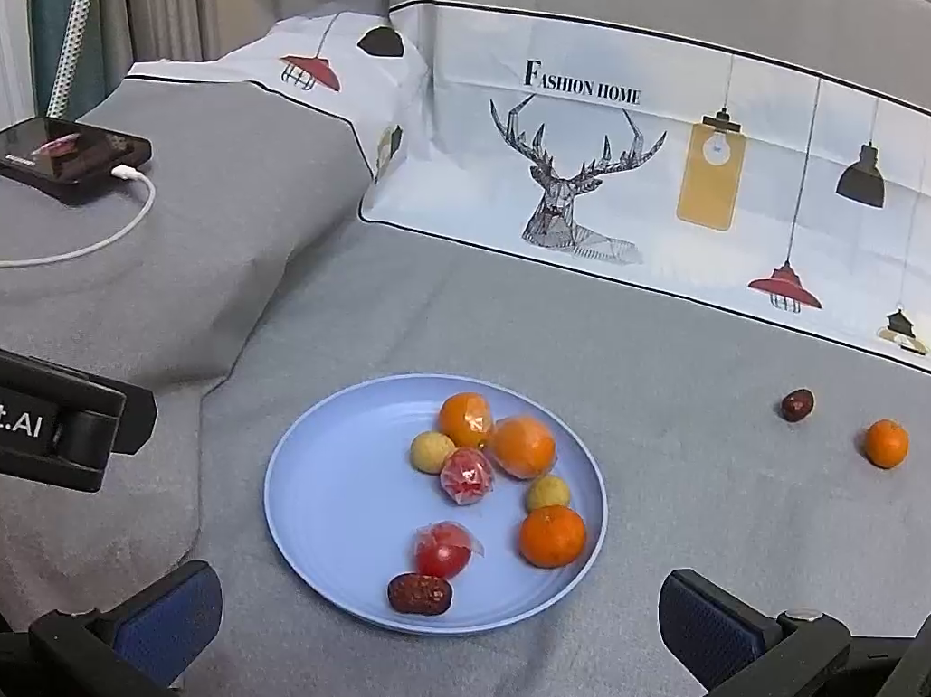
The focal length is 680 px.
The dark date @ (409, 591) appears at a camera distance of 0.341 m.
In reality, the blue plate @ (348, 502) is 0.198 m wide.
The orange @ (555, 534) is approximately 0.038 m in width.
